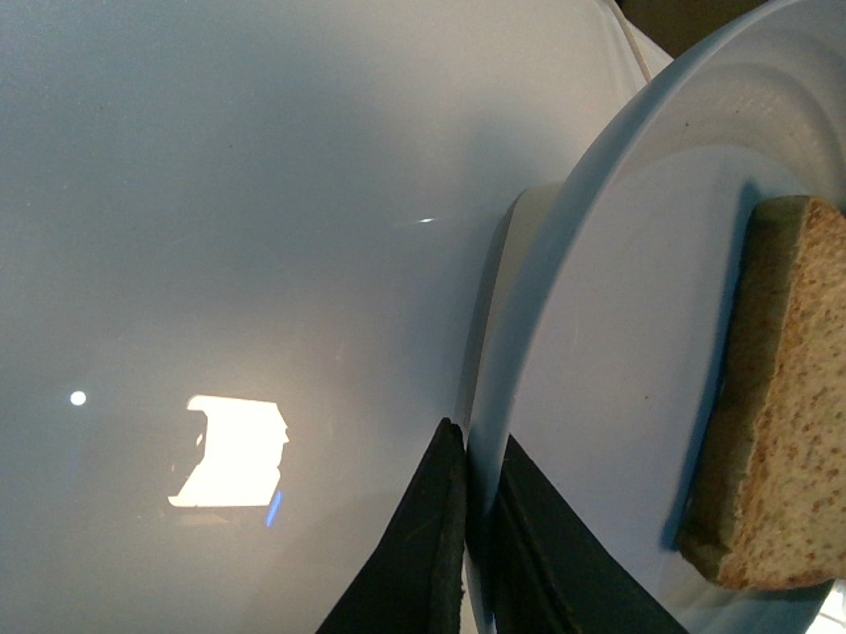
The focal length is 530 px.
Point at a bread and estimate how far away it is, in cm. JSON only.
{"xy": [764, 515], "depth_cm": 14.8}
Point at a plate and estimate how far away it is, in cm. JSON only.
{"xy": [600, 366], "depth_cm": 12.4}
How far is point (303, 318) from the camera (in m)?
0.365
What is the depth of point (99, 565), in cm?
30.1
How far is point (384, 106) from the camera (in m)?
0.393
